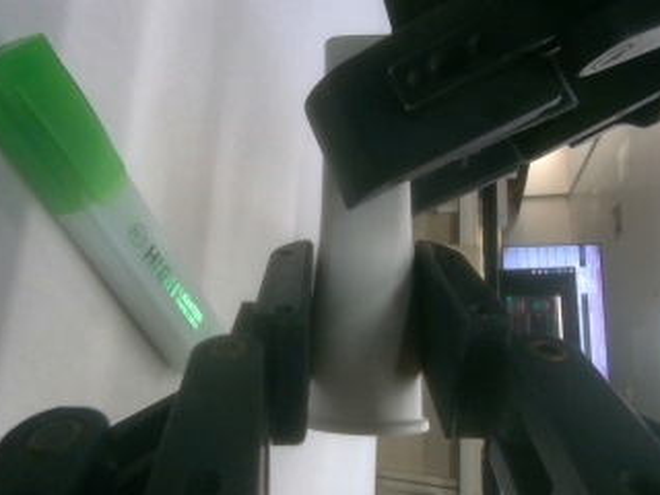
Input: Which of these two is further from the camera: the spot at pixel 632,260, the spot at pixel 139,149?
Output: The spot at pixel 632,260.
Input: distance from the spot at pixel 650,380 to the tube @ 361,341, in centimeters? Round it.
Output: 409 cm.
Input: Need depth of the tube @ 361,341 from the camera. Use centimeters. Round it.
Output: 8 cm.
Input: How far from the camera would you say the spot at pixel 650,380 is, in centimeters? Round it.
Output: 329 cm.
Input: distance camera the spot at pixel 124,102
Use centimeters. Round it.
Output: 15 cm.
Input: please estimate depth for the spot at pixel 50,357
Use centimeters. Round it.
Output: 12 cm.
